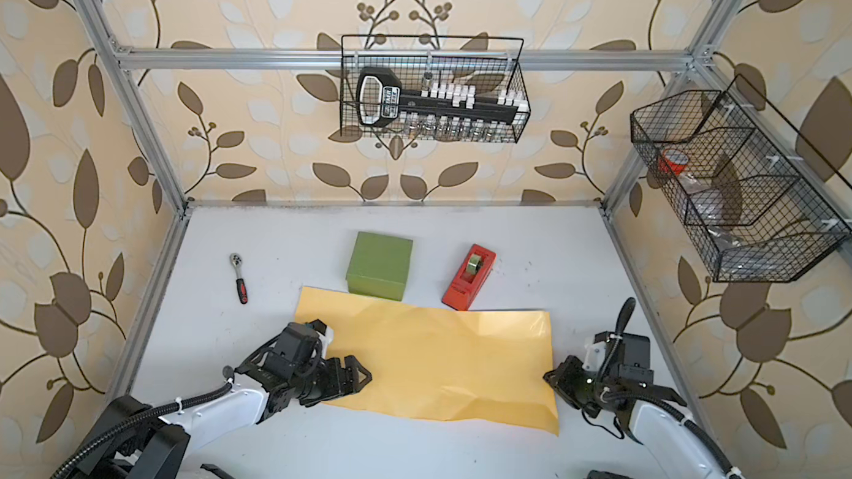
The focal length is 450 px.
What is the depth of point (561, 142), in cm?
110.7
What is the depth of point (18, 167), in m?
0.71
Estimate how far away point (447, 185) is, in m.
1.21
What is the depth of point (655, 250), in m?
1.07
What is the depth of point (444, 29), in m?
0.90
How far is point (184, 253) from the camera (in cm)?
114.7
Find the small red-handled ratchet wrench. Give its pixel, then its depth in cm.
(236, 260), 109.2 cm
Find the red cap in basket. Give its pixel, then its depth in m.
(676, 164), 0.820 m
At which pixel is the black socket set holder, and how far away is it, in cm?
(382, 98), 85.2 cm
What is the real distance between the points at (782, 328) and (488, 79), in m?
0.68
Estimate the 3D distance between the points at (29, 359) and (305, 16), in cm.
78.1
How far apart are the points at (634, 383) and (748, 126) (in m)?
0.50
